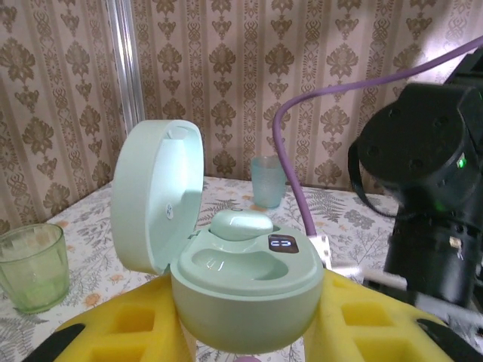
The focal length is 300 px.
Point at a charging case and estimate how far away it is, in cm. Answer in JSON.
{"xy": [247, 289], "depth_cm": 6.0}
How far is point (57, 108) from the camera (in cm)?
60.0
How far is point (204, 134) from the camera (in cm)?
80.8
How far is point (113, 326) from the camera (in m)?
0.064
